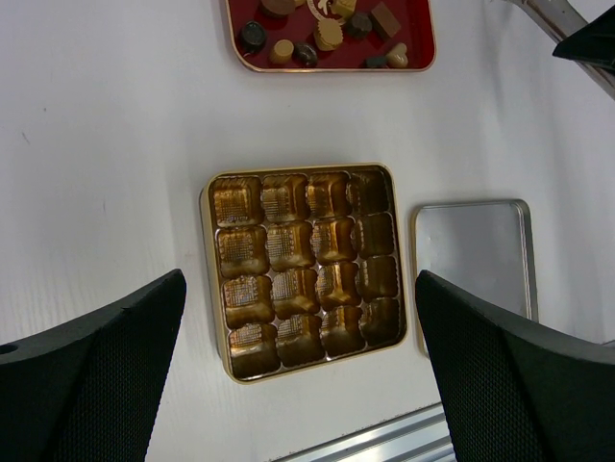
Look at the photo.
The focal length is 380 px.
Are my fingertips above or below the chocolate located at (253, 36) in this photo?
Below.
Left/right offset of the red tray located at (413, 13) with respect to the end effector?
Right by 13.1 centimetres.
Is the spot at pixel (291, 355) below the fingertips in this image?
Yes.
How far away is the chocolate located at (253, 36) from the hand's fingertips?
Approximately 30.4 centimetres.
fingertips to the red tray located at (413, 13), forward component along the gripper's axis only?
Approximately 39.9 centimetres.
